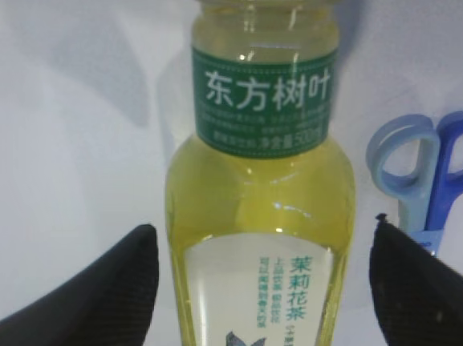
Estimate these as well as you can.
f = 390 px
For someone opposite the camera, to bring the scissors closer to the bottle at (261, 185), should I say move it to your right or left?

Right.

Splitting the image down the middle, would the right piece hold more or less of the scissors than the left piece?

More.

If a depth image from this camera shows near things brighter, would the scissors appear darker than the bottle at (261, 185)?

Yes.

